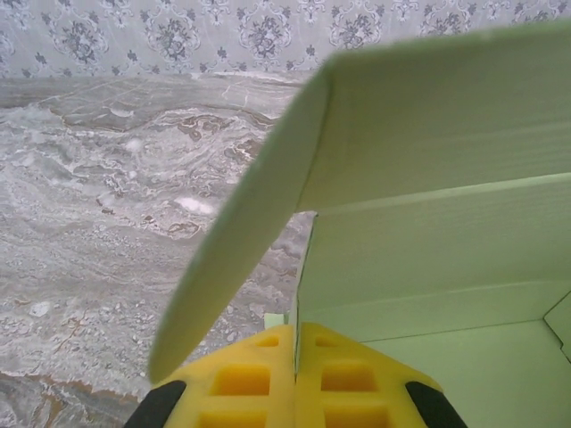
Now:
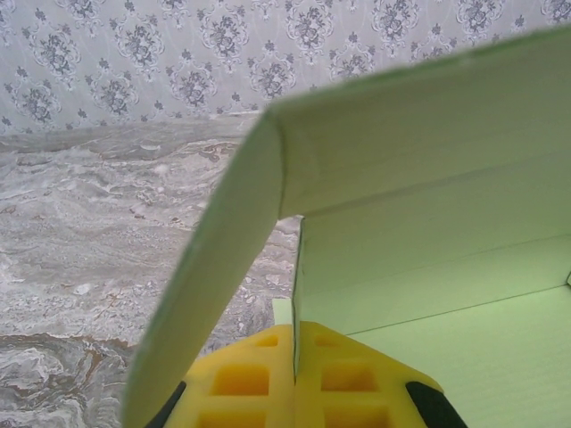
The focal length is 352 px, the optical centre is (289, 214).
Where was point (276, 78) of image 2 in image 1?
[269, 35]
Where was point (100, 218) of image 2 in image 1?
[62, 209]
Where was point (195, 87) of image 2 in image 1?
[175, 38]
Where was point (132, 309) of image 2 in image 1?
[98, 341]
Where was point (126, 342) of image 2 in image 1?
[90, 387]
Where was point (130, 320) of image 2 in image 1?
[95, 356]
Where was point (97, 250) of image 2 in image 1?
[58, 255]
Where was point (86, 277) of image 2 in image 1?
[45, 293]
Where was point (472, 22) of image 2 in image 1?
out of view
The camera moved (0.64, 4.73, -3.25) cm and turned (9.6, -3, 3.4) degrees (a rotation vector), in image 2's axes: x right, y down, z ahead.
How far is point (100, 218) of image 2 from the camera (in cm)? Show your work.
Match in image 1: (62, 209)
Lens distortion: small
Corrected for the turn = (62, 209) rotated by (-9.6, 3, -3.4) degrees = (86, 280)
Parallax in y = 280 - 218 = 62 px
Pixels from centre = 280 - 214 = 66 px
Depth = (focal length * move down - pixels from centre * move ahead) / parallax = (352 * 4.73 - 66 * (-3.25)) / 62 = (1664.96 - (-214.5)) / 62 = 1879.46 / 62 = 30.3 cm
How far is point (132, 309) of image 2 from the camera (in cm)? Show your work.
Match in image 1: (98, 341)
Lens distortion: small
Corrected for the turn = (98, 341) rotated by (-9.6, 3, -3.4) degrees = (117, 420)
Parallax in y = 420 - 309 = 111 px
Pixels from centre = 420 - 214 = 206 px
Depth = (focal length * move down - pixels from centre * move ahead) / parallax = (352 * 4.73 - 206 * (-3.25)) / 111 = (1664.96 - (-669.5)) / 111 = 2334.46 / 111 = 21.0 cm
